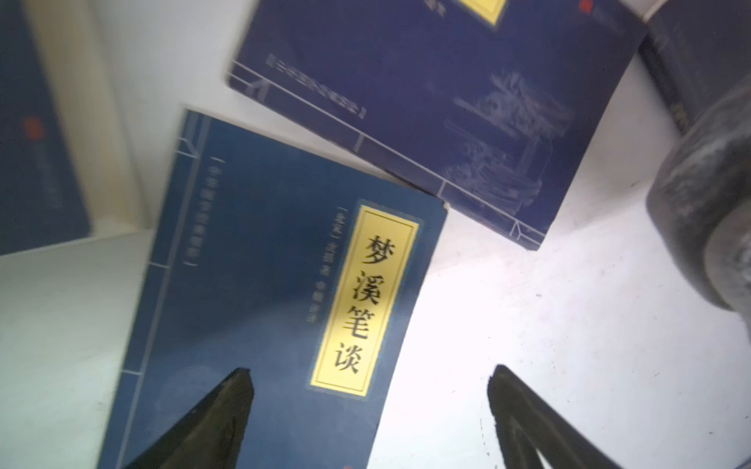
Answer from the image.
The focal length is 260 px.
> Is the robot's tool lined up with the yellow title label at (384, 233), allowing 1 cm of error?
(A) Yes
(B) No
B
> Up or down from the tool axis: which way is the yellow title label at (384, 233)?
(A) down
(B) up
B
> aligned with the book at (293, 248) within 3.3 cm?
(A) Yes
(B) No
B
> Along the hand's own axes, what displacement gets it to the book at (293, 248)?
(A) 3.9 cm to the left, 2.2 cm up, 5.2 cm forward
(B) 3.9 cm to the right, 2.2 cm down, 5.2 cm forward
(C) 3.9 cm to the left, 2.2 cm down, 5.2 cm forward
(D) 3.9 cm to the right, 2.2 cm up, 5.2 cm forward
A
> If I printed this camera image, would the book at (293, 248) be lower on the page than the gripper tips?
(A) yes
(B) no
B
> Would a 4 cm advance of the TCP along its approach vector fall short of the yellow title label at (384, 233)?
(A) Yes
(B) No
A
